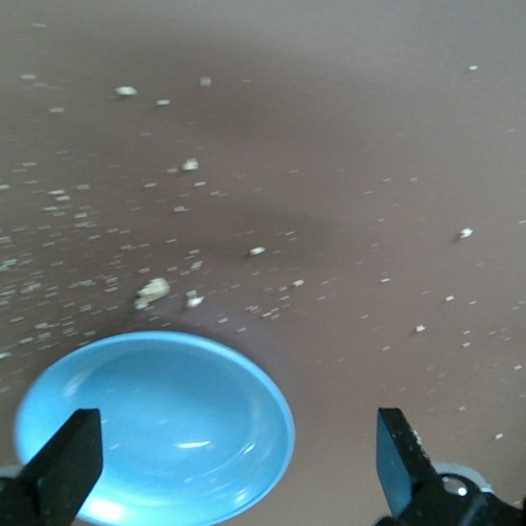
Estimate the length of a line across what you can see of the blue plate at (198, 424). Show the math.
Physical size ≈ 19.6 cm
Opposite edges: (15, 428), (293, 428)
Size in the image = 293 - 15 = 278 px
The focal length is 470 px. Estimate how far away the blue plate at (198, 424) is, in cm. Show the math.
Depth = focal length × physical size / size in the image = 470 × 19.6 / 278 = 33.1 cm
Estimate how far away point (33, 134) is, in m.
0.27
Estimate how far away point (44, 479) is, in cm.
11.3
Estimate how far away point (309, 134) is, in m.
0.28
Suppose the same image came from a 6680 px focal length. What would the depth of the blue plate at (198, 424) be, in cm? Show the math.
Depth = focal length × physical size / size in the image = 6680 × 19.6 / 278 = 471.0 cm
